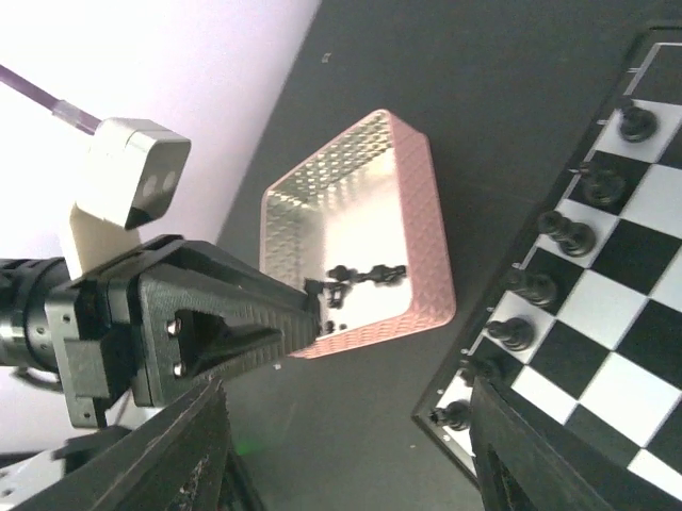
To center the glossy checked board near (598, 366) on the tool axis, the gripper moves 12.9 cm to the right and 7.1 cm down.
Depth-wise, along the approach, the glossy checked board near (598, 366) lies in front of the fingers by 9.5 cm.
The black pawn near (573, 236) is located 17.6 cm from the end effector's fingertips.
